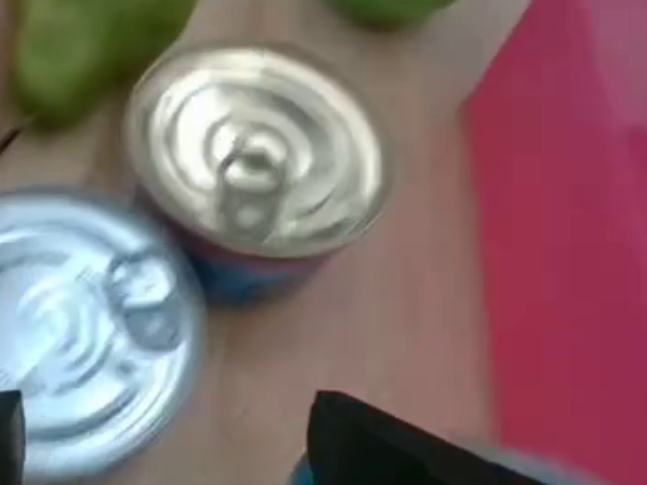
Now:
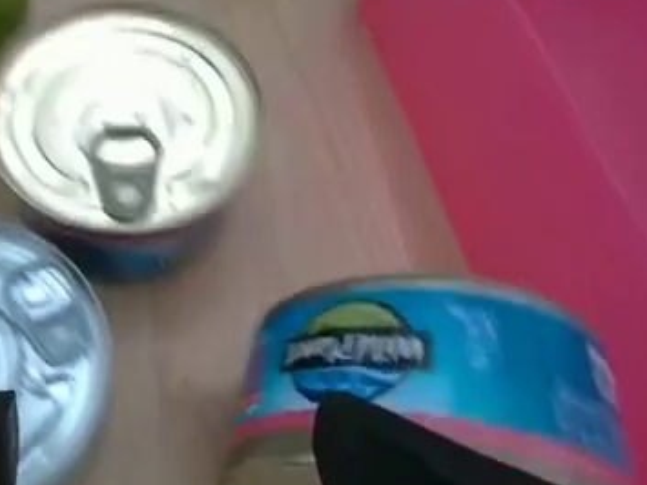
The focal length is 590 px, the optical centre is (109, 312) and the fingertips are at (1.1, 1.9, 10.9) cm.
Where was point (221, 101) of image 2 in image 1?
[352, 161]
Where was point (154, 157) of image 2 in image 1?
[277, 191]
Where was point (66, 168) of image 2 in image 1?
[193, 177]
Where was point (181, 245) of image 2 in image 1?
[283, 276]
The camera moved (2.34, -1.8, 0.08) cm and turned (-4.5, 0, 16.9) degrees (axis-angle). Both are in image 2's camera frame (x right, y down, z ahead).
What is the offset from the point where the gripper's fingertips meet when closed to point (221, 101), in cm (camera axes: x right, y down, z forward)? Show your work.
Same point in image 1: (352, 161)
Lens distortion: small
With the camera's turn undone = (352, 161) rotated by (4.5, 0, -16.9) degrees = (296, 44)
Shift in x = 296 - 221 = 75 px
Pixels from centre = 296 - 109 = 187 px
Depth = (focal length * move right - pixels from centre * move ahead) / shift = (590 * 2.34 - 187 * 0.08) / 75 = (1380.6 - 14.96) / 75 = 1365.64 / 75 = 18.2 cm
Right of the camera = (x - centre x) * depth / focal length = (221 - 109) * 18.2 / 590 = 3.5 cm
Down from the camera = (y - centre y) * depth / focal length = (101 - 312) * 18.2 / 590 = -6.5 cm
From the fingertips = (right, down, depth) - fingertips = (3.5, -6.5, 18.2) - (1.1, 1.9, 10.9) = (2.4, -8.4, 7.3) cm
Between the fingers? no
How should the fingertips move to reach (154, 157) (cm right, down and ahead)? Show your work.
Same point in image 1: (277, 191)
Lens distortion: small
With the camera's turn undone = (277, 191) rotated by (4.5, 0, -16.9) degrees = (231, 97)
Shift in x = 231 - 154 = 77 px
Pixels from centre = 231 - 109 = 122 px
Depth = (focal length * move right - pixels from centre * move ahead) / shift = (590 * 2.34 - 122 * 0.08) / 77 = (1380.6 - 9.76) / 77 = 1370.84 / 77 = 17.8 cm
Right of the camera = (x - centre x) * depth / focal length = (154 - 109) * 17.8 / 590 = 1.4 cm
Down from the camera = (y - centre y) * depth / focal length = (157 - 312) * 17.8 / 590 = -4.7 cm
From the fingertips = (right, down, depth) - fingertips = (1.4, -4.7, 17.8) - (1.1, 1.9, 10.9) = (0.3, -6.6, 6.9) cm
Between the fingers? no
